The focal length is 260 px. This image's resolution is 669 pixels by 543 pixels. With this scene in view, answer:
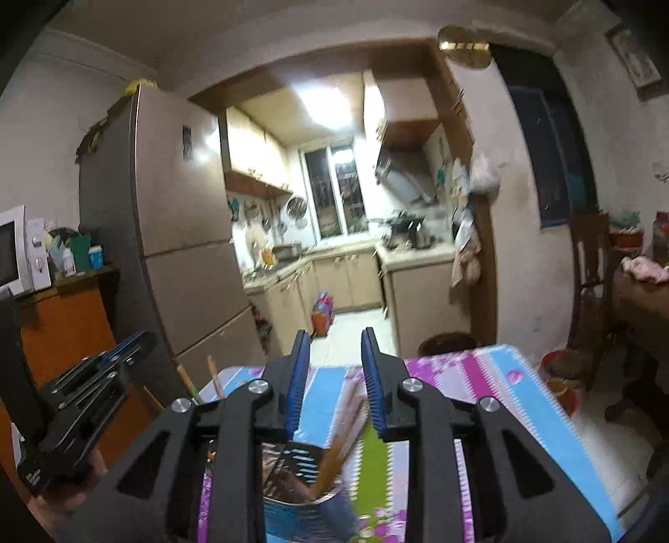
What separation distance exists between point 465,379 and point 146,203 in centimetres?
104.1

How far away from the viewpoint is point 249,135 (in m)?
2.09

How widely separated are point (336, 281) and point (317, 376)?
2519 mm

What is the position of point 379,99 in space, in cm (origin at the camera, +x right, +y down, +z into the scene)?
(28.8, -115.9, 137.6)

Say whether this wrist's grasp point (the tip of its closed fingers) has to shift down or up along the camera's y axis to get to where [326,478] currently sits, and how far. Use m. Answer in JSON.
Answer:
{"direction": "down", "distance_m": 0.126}

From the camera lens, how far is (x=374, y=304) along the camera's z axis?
10.215ft

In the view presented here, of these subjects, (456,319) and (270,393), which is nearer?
(270,393)

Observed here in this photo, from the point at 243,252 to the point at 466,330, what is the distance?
2126 mm

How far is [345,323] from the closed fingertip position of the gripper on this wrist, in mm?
2797

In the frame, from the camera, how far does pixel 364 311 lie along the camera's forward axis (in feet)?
10.16

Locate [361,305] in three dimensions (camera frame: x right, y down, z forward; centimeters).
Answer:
(31.9, 35.8, 314.3)

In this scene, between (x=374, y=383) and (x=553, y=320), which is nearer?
(x=374, y=383)

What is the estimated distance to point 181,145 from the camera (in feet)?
2.70

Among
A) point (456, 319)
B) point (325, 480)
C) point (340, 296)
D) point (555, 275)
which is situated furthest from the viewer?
point (340, 296)

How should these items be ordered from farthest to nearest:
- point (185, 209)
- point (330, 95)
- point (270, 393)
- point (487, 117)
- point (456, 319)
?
point (330, 95) > point (456, 319) > point (487, 117) > point (185, 209) > point (270, 393)

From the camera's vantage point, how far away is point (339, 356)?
216.3 centimetres

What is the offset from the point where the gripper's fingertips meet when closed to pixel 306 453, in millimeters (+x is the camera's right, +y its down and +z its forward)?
(-31, 143, 83)

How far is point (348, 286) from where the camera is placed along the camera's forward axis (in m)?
3.09

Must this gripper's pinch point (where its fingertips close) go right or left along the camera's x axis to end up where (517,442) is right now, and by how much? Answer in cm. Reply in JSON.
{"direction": "right", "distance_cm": 4.8}

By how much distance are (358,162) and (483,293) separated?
264.5 centimetres

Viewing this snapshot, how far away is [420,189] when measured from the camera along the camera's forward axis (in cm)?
200.4

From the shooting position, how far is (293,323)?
6.824 feet

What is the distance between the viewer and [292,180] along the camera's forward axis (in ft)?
10.97

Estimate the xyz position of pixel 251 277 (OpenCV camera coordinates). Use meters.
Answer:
(-0.701, 0.012, 2.053)

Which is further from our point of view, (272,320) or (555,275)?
(272,320)

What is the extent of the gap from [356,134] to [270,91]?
207.2 centimetres

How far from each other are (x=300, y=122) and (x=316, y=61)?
1524 mm
